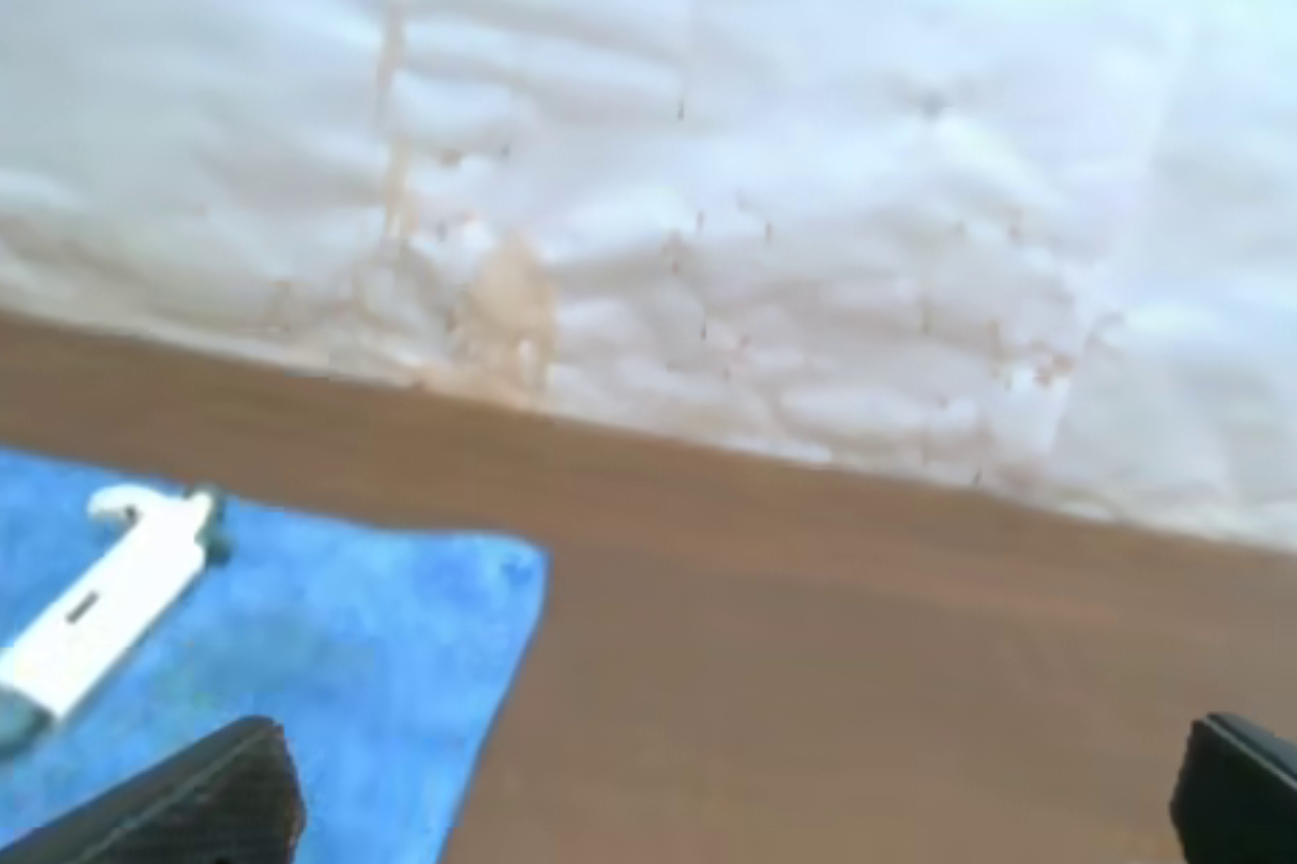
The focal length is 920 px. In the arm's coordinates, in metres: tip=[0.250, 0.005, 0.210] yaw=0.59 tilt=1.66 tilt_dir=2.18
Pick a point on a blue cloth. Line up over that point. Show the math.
Blue cloth: pixel (355, 629)
Spot straight below the gripper: below the picture
Error right in the picture ≈ -0.136 m
Error up in the picture ≈ 0.248 m
Picture right, in the arm's axes = (cos(yaw), sin(yaw)) = (cos(0.59), sin(0.59)) = (0.831, 0.556)
Picture up, in the arm's axes = (-sin(yaw), cos(yaw)) = (-0.556, 0.831)
Move = error right × picture right + error up × picture up = -0.136 × (0.831, 0.556) + 0.248 × (-0.556, 0.831) = (-0.251, 0.130) m
Goal = tip + move = (0.250, 0.005) + (-0.251, 0.130) = (-0.001, 0.135) m
Length of the move = √((-0.251)² + 0.130²) = 0.283 m
Lined up to begin with (within 0.02 m)? 0.283 ≥ 0.02, so no
